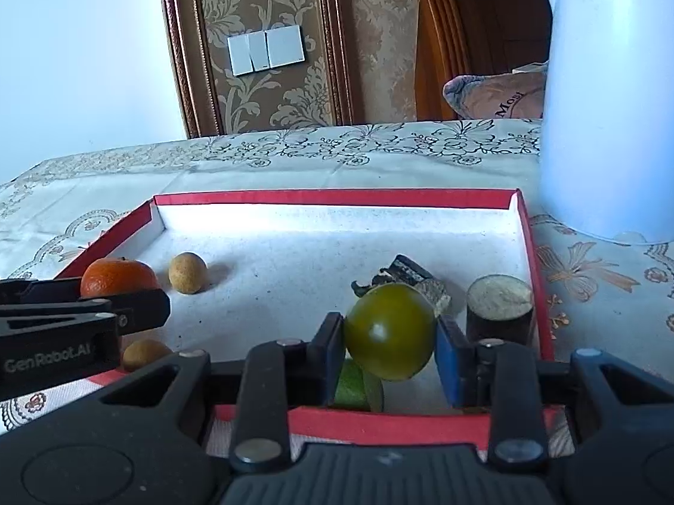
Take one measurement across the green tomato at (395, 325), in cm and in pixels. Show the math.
Actual size ≈ 3.0 cm
Edges: (366, 370), (418, 293)
Apparent size = sqrt((418 - 366)^2 + (370 - 293)^2) = 93 px
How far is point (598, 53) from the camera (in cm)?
26.9
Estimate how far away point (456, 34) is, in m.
1.112
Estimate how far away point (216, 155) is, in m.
0.563
